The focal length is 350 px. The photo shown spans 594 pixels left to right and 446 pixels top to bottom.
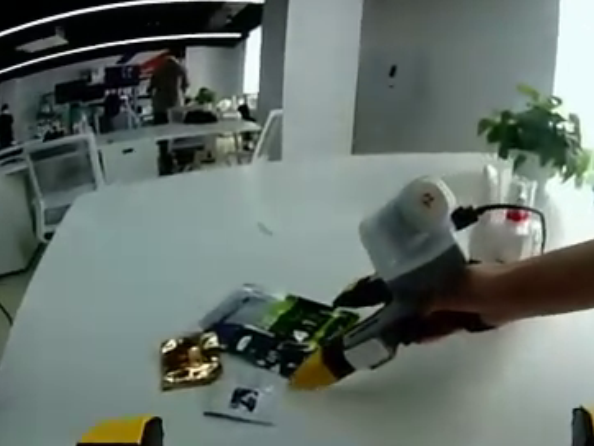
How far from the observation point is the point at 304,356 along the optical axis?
0.331 m

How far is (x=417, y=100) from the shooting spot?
3106mm

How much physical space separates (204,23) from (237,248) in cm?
544.0

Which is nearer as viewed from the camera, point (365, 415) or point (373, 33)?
point (365, 415)

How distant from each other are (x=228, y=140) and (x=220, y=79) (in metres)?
1.733

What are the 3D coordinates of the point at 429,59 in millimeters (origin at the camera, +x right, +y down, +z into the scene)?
(1178, -1597, 2904)

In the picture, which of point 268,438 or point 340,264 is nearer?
point 268,438

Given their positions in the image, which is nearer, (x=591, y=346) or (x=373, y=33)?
(x=591, y=346)

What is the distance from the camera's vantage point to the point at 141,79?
164.24 inches

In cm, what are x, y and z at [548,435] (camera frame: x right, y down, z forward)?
(20.9, 18.3, 19.9)

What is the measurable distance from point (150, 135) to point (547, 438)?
2680 millimetres

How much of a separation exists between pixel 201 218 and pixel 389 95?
3.242m

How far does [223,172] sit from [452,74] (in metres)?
2.549

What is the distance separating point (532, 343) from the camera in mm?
314

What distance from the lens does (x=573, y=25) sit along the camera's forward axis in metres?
1.609

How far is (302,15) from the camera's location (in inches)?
101.96

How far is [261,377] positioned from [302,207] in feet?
1.600

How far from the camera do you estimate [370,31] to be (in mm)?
3543

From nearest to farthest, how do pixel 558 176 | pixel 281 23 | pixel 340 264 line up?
pixel 340 264 → pixel 558 176 → pixel 281 23

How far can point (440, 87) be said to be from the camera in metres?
2.839

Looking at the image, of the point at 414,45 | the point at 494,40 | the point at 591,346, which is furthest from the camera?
the point at 414,45

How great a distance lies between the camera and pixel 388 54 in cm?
335.3

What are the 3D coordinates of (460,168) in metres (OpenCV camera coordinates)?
(0.604, -0.219, 1.200)
